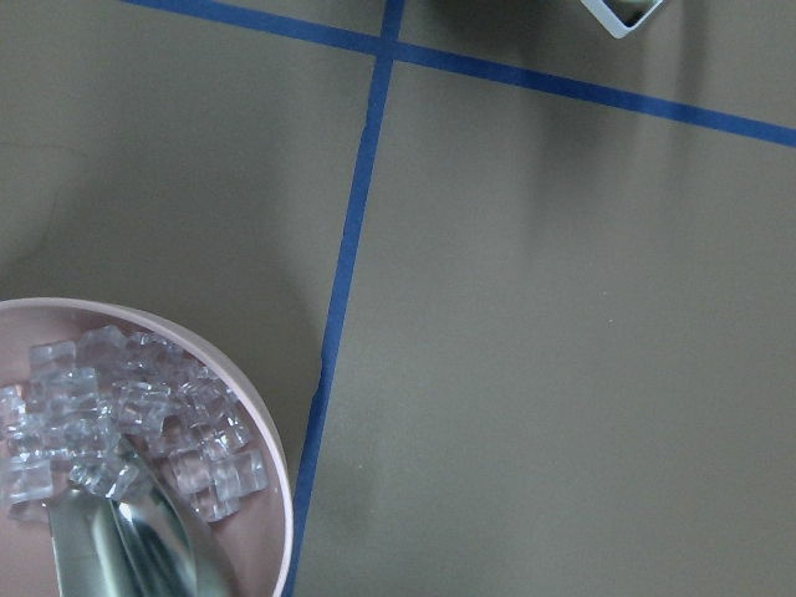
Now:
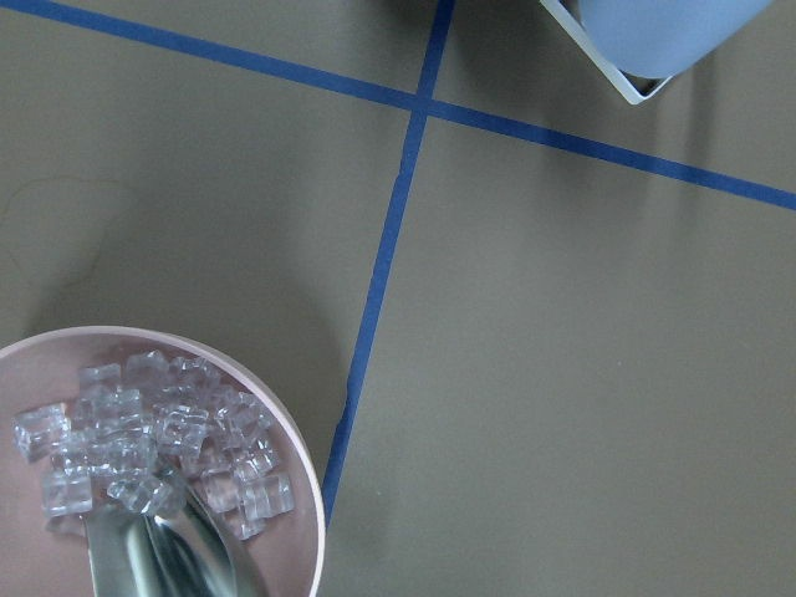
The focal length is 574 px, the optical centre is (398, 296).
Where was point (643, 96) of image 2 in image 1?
[628, 27]
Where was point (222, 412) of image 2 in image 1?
[185, 388]
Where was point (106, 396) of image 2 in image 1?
[60, 375]
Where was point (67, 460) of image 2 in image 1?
[23, 445]
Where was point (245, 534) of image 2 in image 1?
[217, 515]
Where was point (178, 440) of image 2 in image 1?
[139, 420]
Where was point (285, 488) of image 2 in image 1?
[258, 465]
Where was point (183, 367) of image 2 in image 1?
[141, 342]
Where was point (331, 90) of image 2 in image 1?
[287, 36]
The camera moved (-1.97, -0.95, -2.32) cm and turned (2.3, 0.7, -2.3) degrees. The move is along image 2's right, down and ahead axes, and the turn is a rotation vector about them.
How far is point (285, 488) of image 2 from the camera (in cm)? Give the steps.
Same point in image 1: (258, 465)
Lens distortion: small
Without the rotation = (258, 465) rotated by (-2.3, -0.7, 2.3) degrees = (241, 485)
Disparity in x = 241 − 285 = -44 px
Pixels from centre = 241 − 398 = -157 px
Depth = (focal length × move right − pixels from centre × move ahead) / disparity = (574 × (-1.97) − (-157) × (-2.32)) / (-44) = (-1130.78 − 364.24) / (-44) = -1495.02 / (-44) = 34.0 cm
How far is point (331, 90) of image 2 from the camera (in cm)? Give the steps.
Same point in image 1: (287, 36)
Lens distortion: small
Without the rotation = (287, 36) rotated by (-2.3, -0.7, 2.3) degrees = (292, 58)
Disparity in x = 292 − 331 = -39 px
Pixels from centre = 292 − 398 = -106 px
Depth = (focal length × move right − pixels from centre × move ahead) / disparity = (574 × (-1.97) − (-106) × (-2.32)) / (-39) = (-1130.78 − 245.92) / (-39) = -1376.7 / (-39) = 35.3 cm
